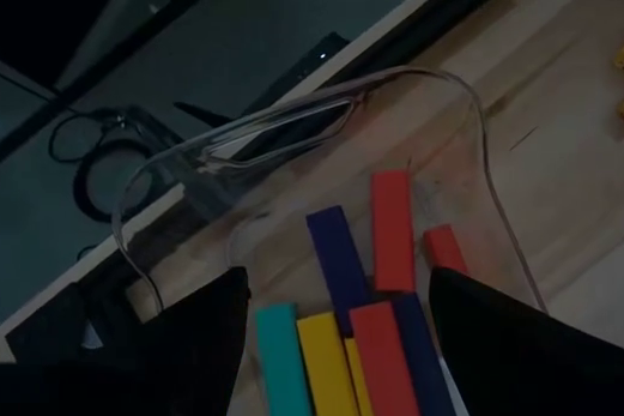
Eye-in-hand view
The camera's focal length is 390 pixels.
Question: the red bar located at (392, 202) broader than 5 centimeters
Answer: No

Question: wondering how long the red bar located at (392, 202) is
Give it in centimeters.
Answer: About 7.4 centimeters

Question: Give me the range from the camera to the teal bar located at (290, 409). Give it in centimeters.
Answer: About 22.9 centimeters

